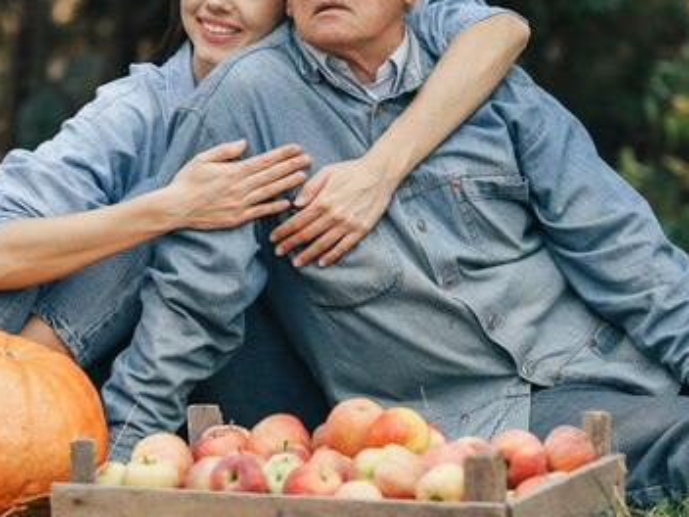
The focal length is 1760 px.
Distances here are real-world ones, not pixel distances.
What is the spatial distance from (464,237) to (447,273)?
11cm

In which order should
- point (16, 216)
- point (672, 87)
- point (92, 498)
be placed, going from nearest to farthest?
point (92, 498), point (16, 216), point (672, 87)

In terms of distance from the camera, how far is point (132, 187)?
168 inches

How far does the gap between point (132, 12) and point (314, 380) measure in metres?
4.35

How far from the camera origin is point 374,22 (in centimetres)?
393

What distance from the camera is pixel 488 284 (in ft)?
13.1

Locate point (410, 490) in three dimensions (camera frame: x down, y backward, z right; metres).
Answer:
(0.44, -3.34, 0.12)

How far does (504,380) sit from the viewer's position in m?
3.99

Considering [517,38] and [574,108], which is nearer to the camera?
[517,38]

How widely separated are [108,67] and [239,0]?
392cm

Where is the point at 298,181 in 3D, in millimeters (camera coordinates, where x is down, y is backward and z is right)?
(-169, -3854, -101)

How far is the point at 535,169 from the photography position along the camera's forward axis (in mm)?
4056

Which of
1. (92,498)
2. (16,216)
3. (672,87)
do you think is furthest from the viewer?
(672,87)

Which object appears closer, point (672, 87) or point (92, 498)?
point (92, 498)

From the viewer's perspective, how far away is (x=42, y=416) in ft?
11.7

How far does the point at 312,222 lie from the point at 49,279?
593 millimetres

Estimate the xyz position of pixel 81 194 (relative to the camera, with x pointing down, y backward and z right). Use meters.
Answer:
(-0.15, -4.03, -0.61)

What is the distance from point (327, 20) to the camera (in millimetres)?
3904

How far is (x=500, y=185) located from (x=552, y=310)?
0.31m

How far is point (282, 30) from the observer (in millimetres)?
4108

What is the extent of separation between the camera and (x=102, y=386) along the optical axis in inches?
157

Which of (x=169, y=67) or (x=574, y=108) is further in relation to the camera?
(x=574, y=108)

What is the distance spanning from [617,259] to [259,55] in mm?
931
